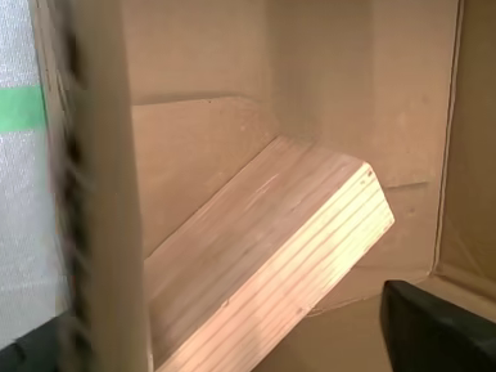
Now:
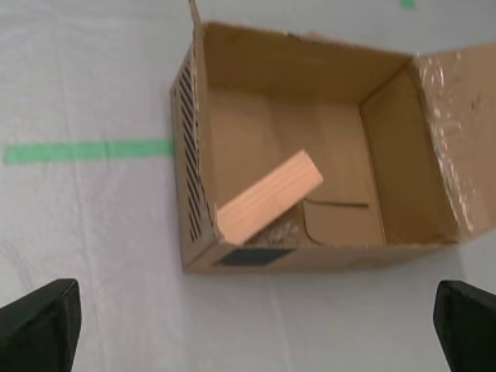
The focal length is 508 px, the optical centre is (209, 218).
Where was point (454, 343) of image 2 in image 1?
on the gripper
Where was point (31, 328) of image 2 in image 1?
on the gripper
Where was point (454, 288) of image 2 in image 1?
on the gripper
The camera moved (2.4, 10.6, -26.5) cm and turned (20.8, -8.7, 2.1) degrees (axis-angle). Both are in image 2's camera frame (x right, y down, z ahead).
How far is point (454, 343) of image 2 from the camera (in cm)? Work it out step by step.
Match in image 1: it moves with the camera, so can't triangulate
Depth: about 9.8 cm
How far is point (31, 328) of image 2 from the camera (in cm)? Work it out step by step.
Match in image 1: it moves with the camera, so can't triangulate
Depth: about 8.1 cm
